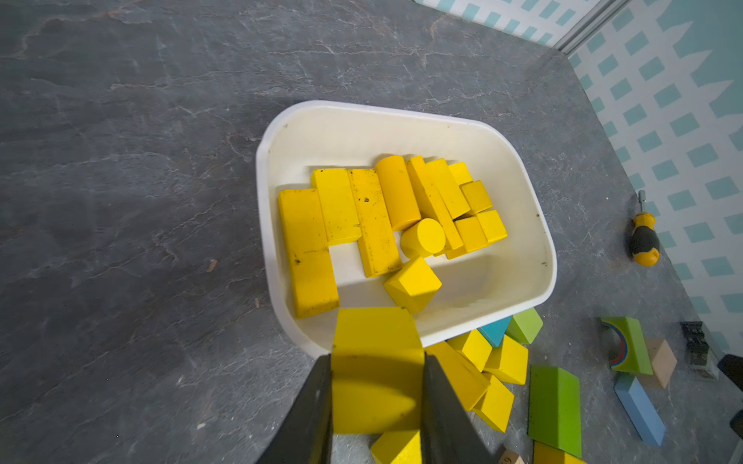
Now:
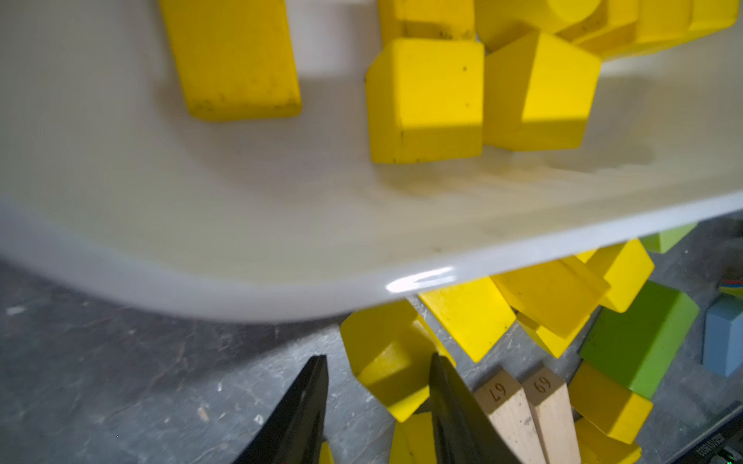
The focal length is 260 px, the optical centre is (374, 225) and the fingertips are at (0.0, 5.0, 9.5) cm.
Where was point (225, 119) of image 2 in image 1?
[312, 315]
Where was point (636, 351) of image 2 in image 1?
[553, 417]
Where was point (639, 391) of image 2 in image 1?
[568, 450]
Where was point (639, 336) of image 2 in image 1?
[551, 406]
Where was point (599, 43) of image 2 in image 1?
[451, 255]
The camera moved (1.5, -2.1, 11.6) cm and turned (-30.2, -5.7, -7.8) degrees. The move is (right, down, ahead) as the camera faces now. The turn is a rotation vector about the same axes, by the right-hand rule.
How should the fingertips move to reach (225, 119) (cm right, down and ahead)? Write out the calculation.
Match in image 1: (312, 315)
Lens distortion: small
Without the rotation = (312, 315) rotated by (30.2, 5.7, 7.8) degrees = (339, 167)
Disparity in x = 339 - 225 = 114 px
Pixels from centre = 339 - 374 = -35 px
Depth = (focal length * move right - pixels from centre * move ahead) / disparity = (260 * 1.5 - (-35) * 11.6) / 114 = (390 - (-406)) / 114 = 796 / 114 = 7.0 cm
Right of the camera = (x - centre x) * depth / focal length = (225 - 374) * 7.0 / 260 = -4.0 cm
Down from the camera = (y - centre y) * depth / focal length = (119 - 225) * 7.0 / 260 = -2.9 cm
Offset = (right, down, depth) - fingertips = (-4.0, -2.9, 7.0) - (0.0, 5.0, 9.5) = (-4.0, -7.9, -2.5) cm
Between the fingers? no
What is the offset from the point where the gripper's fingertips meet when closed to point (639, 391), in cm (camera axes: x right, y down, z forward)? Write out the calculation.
Match in image 1: (568, 450)
Lens distortion: small
Without the rotation = (568, 450) rotated by (30.2, 5.7, 7.8) degrees = (535, 300)
Disparity in x = 535 - 639 = -104 px
Pixels from centre = 535 - 374 = 161 px
Depth = (focal length * move right - pixels from centre * move ahead) / disparity = (260 * 1.5 - 161 * 11.6) / (-104) = (390 - 1867.6) / (-104) = -1477.6 / (-104) = 14.2 cm
Right of the camera ≈ 14.6 cm
Down from the camera ≈ 8.6 cm
Offset = (right, down, depth) - fingertips = (14.6, 8.6, 14.2) - (0.0, 5.0, 9.5) = (14.6, 3.6, 4.7) cm
Between the fingers? no
